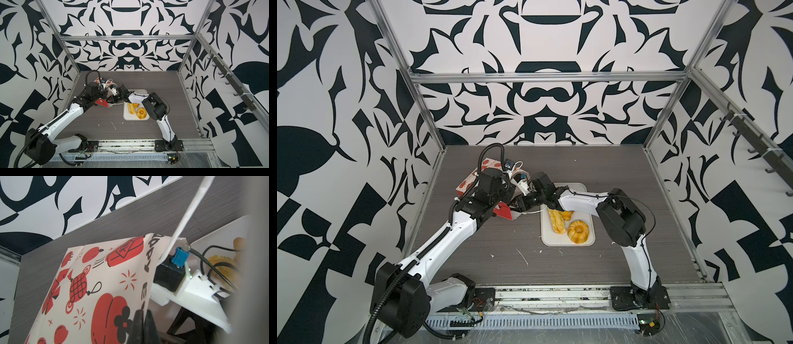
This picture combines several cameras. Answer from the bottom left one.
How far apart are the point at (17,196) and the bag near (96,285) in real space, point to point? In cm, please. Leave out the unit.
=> 41.6
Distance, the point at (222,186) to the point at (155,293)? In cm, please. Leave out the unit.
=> 46.5
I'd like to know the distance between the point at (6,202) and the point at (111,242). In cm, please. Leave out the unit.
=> 39.3
